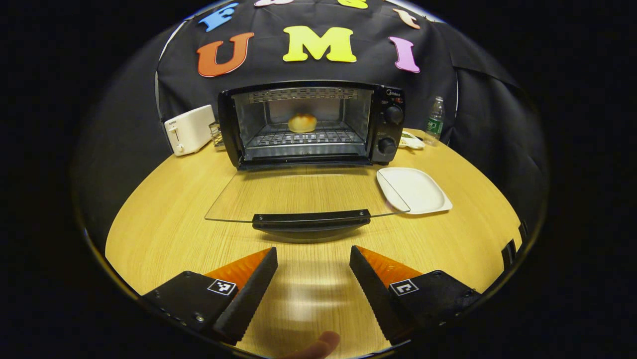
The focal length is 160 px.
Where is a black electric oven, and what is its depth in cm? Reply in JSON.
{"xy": [388, 124], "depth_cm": 24.7}
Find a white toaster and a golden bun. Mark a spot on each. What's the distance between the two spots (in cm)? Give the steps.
White toaster: at (189, 130), depth ≈ 35.0 cm
Golden bun: at (302, 122), depth ≈ 33.2 cm
Difference across the image ≈ 36.5 cm
Depth difference = 35.0 - 33.2 = 1.8 cm
Distance = √(difference across the image² + depth difference²) = √(36.5² + 1.8²) = 36.5 cm
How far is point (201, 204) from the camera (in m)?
0.234
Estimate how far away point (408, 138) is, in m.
0.442
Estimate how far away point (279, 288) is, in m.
0.133
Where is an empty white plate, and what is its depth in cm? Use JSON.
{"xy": [416, 189], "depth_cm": 25.7}
